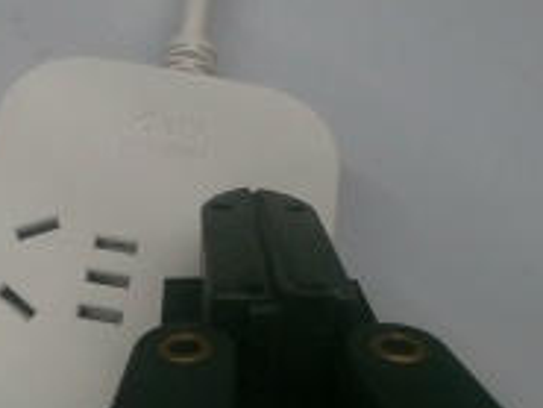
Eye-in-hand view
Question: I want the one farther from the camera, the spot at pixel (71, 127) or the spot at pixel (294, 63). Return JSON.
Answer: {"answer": "spot at pixel (294, 63)"}

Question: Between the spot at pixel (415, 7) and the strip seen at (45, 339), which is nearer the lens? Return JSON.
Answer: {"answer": "strip seen at (45, 339)"}

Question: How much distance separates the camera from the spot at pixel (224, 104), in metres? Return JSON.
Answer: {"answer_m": 0.127}

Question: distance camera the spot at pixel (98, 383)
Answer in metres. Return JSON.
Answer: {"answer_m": 0.099}

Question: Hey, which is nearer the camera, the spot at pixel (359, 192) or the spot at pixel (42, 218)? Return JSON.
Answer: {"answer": "spot at pixel (42, 218)"}

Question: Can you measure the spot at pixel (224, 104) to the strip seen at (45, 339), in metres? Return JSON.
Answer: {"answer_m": 0.057}

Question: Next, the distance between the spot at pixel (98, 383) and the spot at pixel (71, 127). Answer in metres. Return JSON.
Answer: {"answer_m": 0.048}

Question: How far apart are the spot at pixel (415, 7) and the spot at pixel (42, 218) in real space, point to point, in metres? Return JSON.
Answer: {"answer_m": 0.130}

